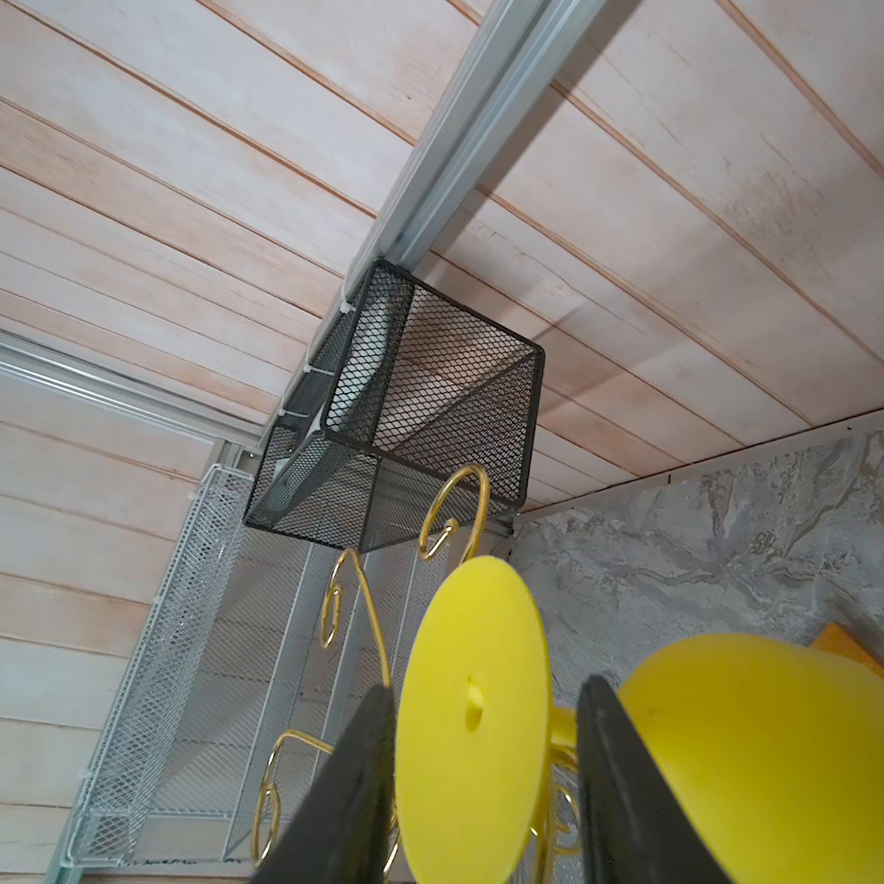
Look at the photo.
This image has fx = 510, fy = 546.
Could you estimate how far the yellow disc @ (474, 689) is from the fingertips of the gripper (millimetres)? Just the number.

39

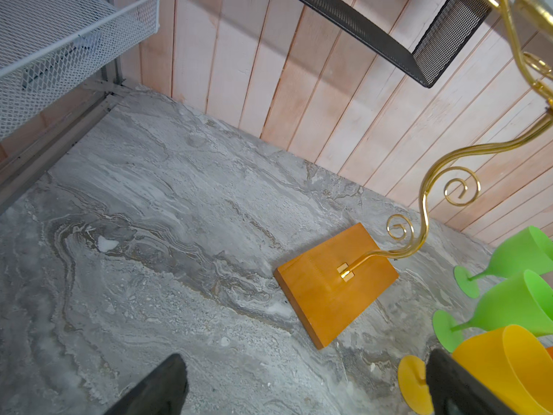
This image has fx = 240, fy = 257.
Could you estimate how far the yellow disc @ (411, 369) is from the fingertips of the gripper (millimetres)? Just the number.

358

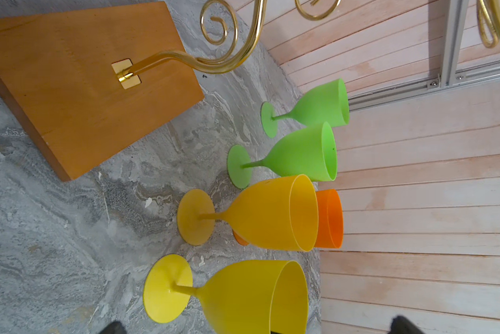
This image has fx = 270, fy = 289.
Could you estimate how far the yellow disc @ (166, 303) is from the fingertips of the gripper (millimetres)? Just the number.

262

